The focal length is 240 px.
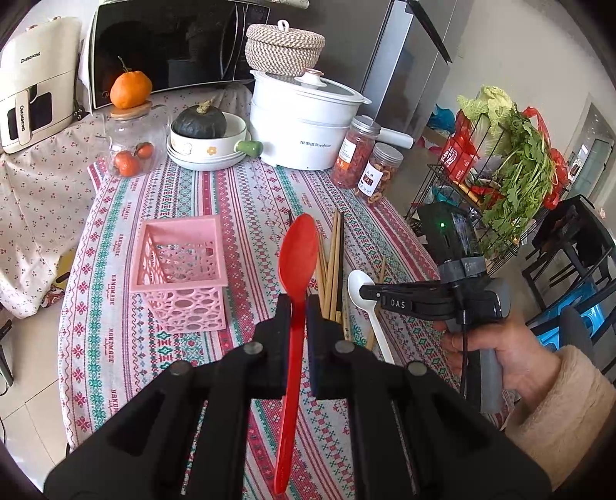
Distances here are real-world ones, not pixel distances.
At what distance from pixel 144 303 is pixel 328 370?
0.245m

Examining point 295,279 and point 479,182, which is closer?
point 295,279

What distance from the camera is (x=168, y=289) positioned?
0.152 m

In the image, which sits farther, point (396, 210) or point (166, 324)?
point (396, 210)

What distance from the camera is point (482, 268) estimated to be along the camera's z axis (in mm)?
162

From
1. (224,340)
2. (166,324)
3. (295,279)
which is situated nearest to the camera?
(295,279)

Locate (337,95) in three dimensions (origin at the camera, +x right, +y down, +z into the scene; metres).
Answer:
(0.070, -0.253, 0.349)

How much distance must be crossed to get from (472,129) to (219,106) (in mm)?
661

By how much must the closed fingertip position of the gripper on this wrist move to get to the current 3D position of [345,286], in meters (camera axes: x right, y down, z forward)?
(0.064, 0.025, 0.178)

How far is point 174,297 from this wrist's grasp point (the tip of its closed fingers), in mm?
102

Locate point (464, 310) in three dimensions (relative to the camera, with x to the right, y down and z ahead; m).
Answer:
(0.132, 0.055, 0.148)

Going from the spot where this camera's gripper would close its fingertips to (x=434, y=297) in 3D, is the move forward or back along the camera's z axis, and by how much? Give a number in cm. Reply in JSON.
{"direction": "forward", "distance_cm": 3.3}

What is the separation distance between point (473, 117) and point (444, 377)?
0.449 meters

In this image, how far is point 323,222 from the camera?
391 mm

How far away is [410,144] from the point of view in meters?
0.552

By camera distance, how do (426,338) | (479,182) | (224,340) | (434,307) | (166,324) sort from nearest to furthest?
(434,307)
(166,324)
(224,340)
(426,338)
(479,182)

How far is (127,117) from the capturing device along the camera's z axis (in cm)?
28.6

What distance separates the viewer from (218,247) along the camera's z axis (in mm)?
185

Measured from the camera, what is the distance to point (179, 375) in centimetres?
5.9

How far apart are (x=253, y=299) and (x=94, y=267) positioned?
0.732 feet

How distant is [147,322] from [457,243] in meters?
0.314

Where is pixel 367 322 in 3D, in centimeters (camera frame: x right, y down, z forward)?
(8.9, 10.2, 28.0)

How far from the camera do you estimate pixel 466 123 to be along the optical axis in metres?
0.371

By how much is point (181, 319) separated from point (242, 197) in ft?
0.799

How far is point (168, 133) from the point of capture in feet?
1.277

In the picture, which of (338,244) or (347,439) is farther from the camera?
(338,244)

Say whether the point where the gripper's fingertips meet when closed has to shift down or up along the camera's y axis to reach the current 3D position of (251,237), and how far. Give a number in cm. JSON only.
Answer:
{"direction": "up", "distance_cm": 4.2}
